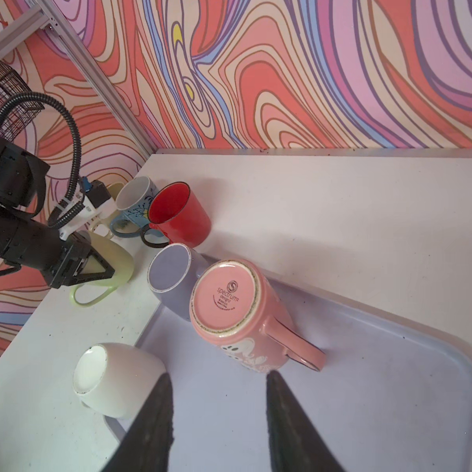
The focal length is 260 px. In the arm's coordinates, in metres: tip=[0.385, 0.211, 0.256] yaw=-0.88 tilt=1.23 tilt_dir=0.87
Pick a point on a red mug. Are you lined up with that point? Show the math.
Red mug: at (178, 217)
Going straight down, the gripper lands at: (320, 447)
Offset right in the image: about -0.138 m
Offset up in the image: about 0.284 m
Image right, in the arm's axes = (cos(yaw), sin(yaw)) = (cos(-0.88), sin(-0.88)) = (0.637, -0.771)
Image up, in the arm's axes = (-sin(yaw), cos(yaw)) = (0.771, 0.637)
Move = offset right * image right + offset up * image up = -0.138 * (0.637, -0.771) + 0.284 * (0.771, 0.637) = (0.131, 0.287) m
Goal = tip + move = (0.385, 0.211) + (0.131, 0.287) = (0.516, 0.498) m
Length of the move = sqrt(0.131^2 + 0.287^2) = 0.315 m
Lined up (within 0.02 m)? 0.315 >= 0.02, so no
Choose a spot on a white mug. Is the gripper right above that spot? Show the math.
White mug: at (118, 372)
Going straight down, the gripper lands at: (320, 447)
Offset right in the image: about -0.198 m
Offset up in the image: about 0.068 m
Image right, in the arm's axes = (cos(yaw), sin(yaw)) = (cos(-0.88), sin(-0.88)) = (0.637, -0.771)
Image up, in the arm's axes = (-sin(yaw), cos(yaw)) = (0.771, 0.637)
Move = offset right * image right + offset up * image up = -0.198 * (0.637, -0.771) + 0.068 * (0.771, 0.637) = (-0.074, 0.196) m
Goal = tip + move = (0.385, 0.211) + (-0.074, 0.196) = (0.311, 0.407) m
Length of the move = sqrt((-0.074)^2 + 0.196^2) = 0.210 m
Lined up (within 0.02 m)? 0.210 >= 0.02, so no
